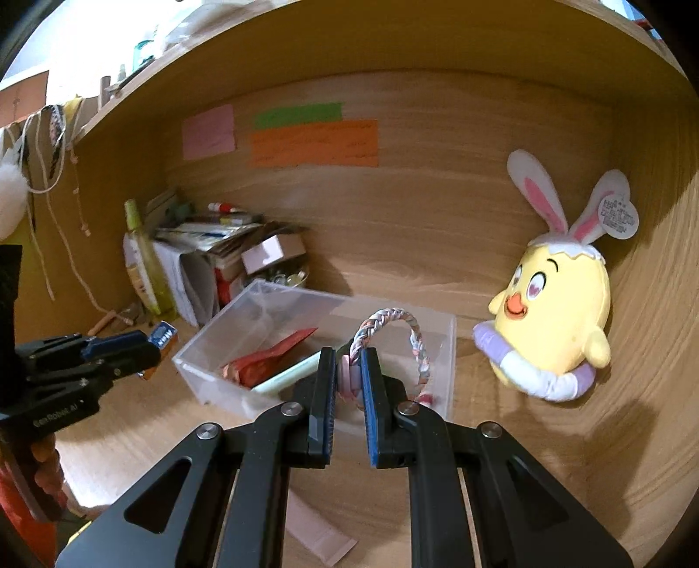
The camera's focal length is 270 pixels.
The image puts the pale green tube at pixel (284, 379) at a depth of 25.7 centimeters.
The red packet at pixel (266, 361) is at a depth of 27.8 centimeters.
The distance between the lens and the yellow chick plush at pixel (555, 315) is 19.5 centimeters.
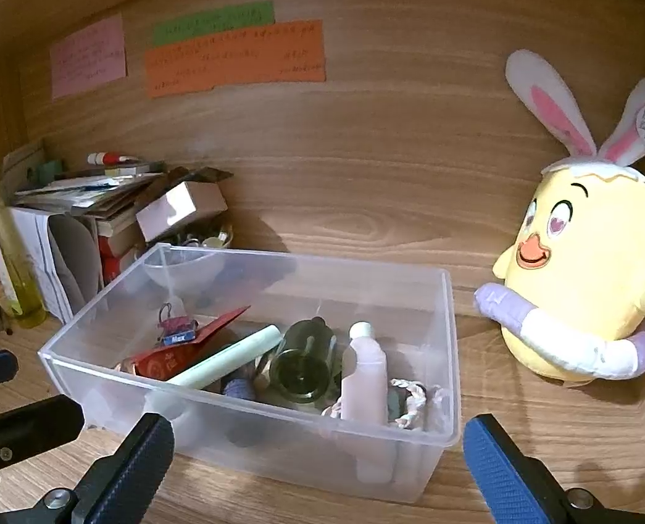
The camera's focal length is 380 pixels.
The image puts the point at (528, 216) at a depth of 28.7 centimeters.
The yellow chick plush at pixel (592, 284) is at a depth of 20.8 centimeters.
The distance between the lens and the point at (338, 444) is 17.1 centimeters.
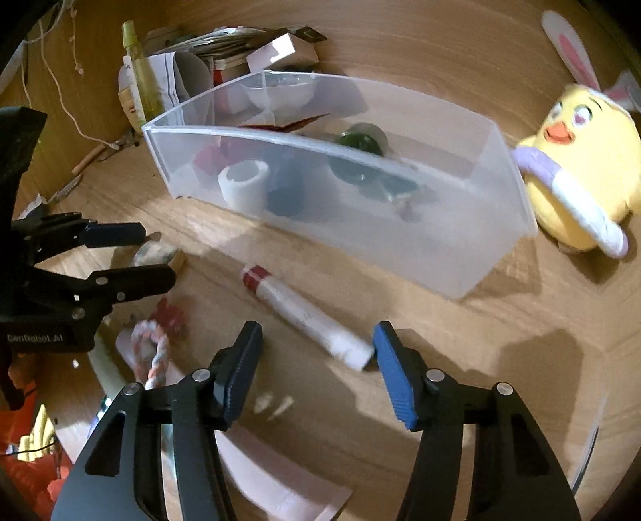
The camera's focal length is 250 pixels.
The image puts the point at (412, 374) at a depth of 7.6 centimeters.
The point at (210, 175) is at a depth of 15.7 centimeters.
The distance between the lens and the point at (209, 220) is 18.2 centimeters.
